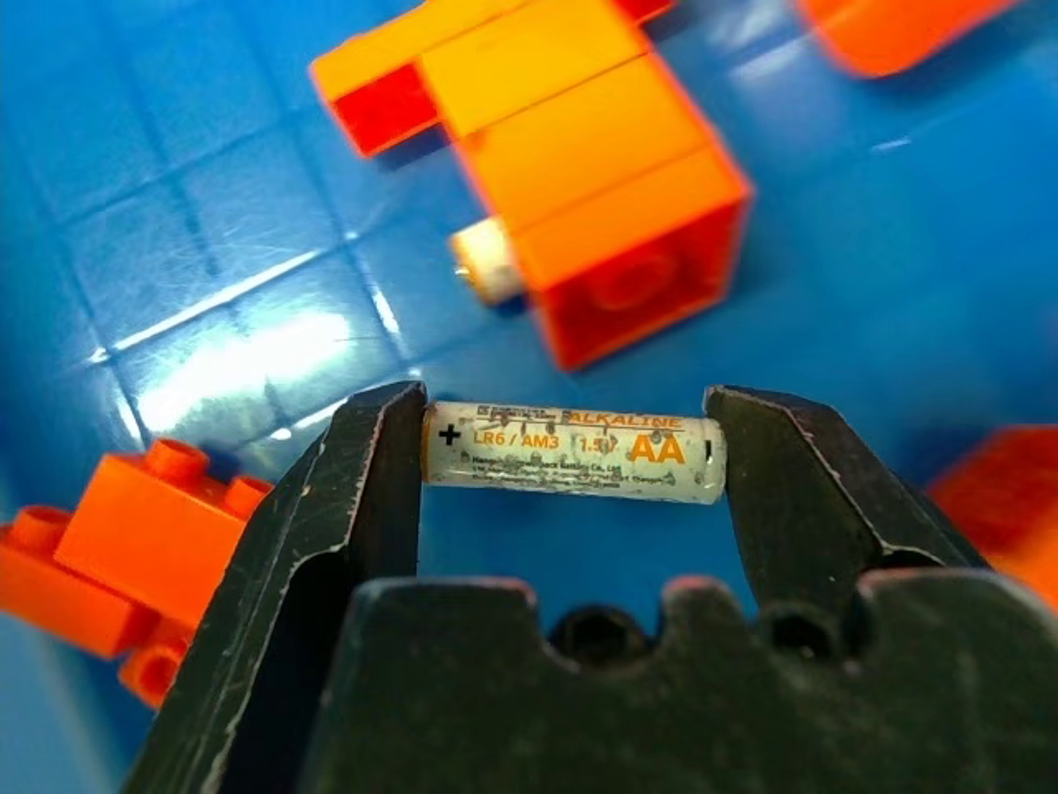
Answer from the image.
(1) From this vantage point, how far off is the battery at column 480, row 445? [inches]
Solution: 4.2 in
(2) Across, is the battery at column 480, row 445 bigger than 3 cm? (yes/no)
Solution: no
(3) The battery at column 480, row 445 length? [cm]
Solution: 4.9 cm
